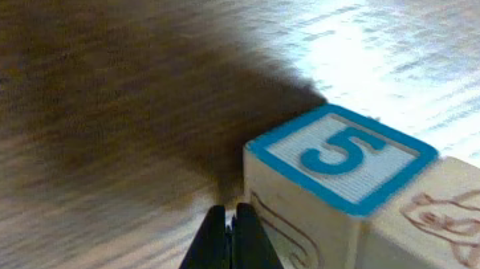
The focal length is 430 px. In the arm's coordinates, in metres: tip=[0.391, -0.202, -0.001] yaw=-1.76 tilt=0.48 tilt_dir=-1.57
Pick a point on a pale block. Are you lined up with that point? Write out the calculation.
Pale block: at (330, 164)
Spot straight below the gripper: (215, 205)
Gap right in the picture: about 0.017 m
Gap up in the picture: about 0.018 m
Picture right, in the arm's axes = (cos(yaw), sin(yaw)) = (cos(-1.76), sin(-1.76)) = (-0.188, -0.982)
Picture up, in the arm's axes = (-sin(yaw), cos(yaw)) = (0.982, -0.188)
Move = gap right * picture right + gap up * picture up = 0.017 * (-0.188, -0.982) + 0.018 * (0.982, -0.188) = (0.014, -0.020) m
Goal = tip + move = (0.391, -0.202) + (0.014, -0.020) = (0.405, -0.222) m
Length of the move = sqrt(0.014^2 + (-0.020)^2) = 0.024 m
Lined up (within 0.02 m)? 0.024 >= 0.02, so no
